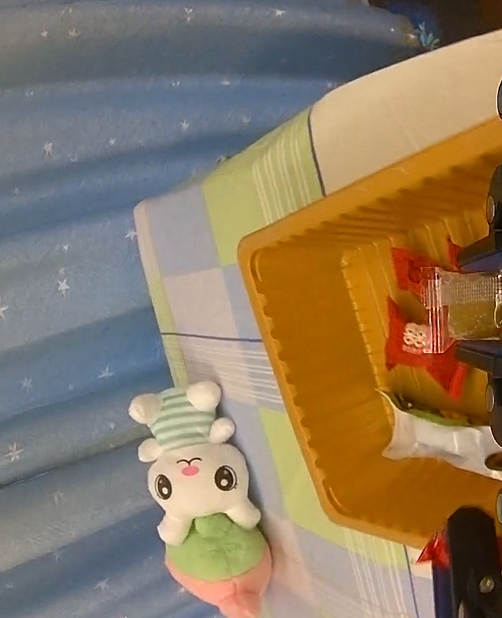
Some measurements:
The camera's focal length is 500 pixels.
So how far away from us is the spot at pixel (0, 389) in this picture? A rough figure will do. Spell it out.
seventy centimetres
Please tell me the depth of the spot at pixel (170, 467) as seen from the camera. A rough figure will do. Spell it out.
fifty-six centimetres
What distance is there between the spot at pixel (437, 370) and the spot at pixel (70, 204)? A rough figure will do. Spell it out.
sixty-three centimetres
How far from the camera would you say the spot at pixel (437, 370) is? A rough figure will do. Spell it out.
twenty-eight centimetres
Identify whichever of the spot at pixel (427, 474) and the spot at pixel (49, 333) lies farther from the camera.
the spot at pixel (49, 333)
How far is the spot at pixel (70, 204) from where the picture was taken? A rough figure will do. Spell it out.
seventy-three centimetres
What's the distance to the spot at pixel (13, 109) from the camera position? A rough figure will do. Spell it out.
sixty-eight centimetres
